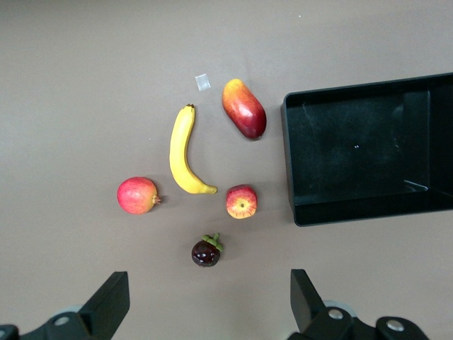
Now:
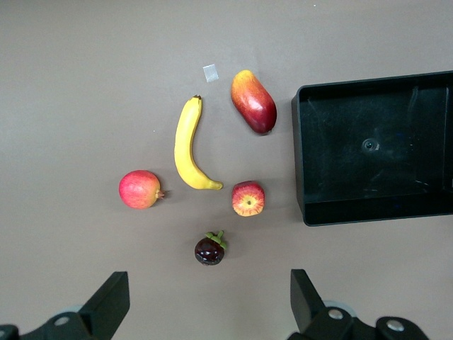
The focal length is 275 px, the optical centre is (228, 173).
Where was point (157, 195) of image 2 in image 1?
[154, 201]
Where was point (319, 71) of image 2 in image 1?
[306, 78]
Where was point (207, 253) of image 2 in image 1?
[204, 255]
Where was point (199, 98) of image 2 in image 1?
[192, 106]
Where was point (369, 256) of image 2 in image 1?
[360, 255]
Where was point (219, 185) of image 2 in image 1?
[214, 190]
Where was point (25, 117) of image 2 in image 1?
[25, 128]
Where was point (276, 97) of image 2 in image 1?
[265, 104]
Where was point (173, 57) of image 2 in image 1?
[166, 68]
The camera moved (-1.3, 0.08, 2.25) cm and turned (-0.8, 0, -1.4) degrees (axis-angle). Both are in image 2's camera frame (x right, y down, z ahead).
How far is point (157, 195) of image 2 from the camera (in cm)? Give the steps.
Match in image 1: (154, 201)
Lens distortion: small
Corrected for the turn = (154, 201) rotated by (0.8, 0, 1.4) degrees = (153, 195)
Shift in x = 153 − 157 = -4 px, too small to triangulate
Estimated depth ≈ 54.1 cm
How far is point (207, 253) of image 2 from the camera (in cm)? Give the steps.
Match in image 1: (204, 255)
Lens distortion: small
Corrected for the turn = (204, 255) rotated by (0.8, 0, 1.4) degrees = (202, 250)
Shift in x = 202 − 207 = -5 px, too small to triangulate
Estimated depth ≈ 55.0 cm
